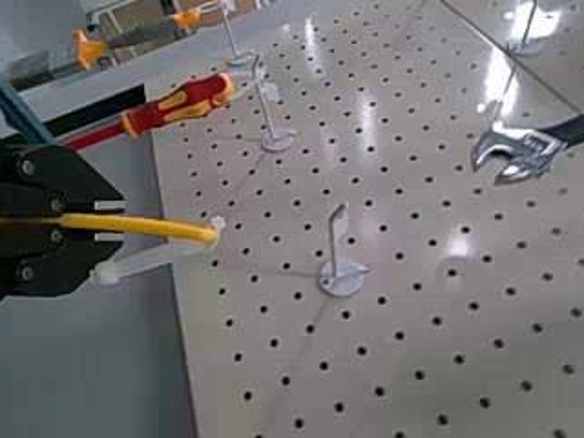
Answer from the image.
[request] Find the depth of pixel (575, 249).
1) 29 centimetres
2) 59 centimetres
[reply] 1) 29 centimetres
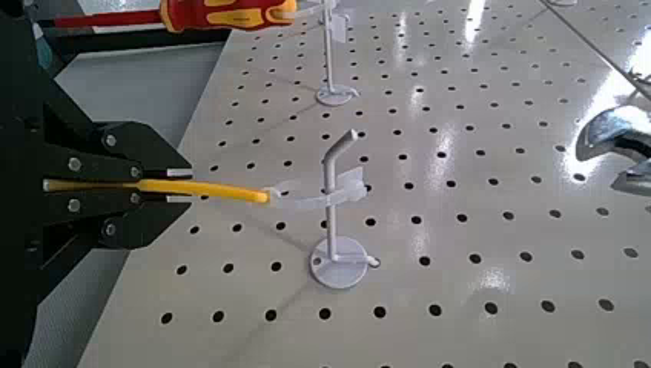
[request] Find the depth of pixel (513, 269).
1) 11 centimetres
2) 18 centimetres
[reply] 2) 18 centimetres
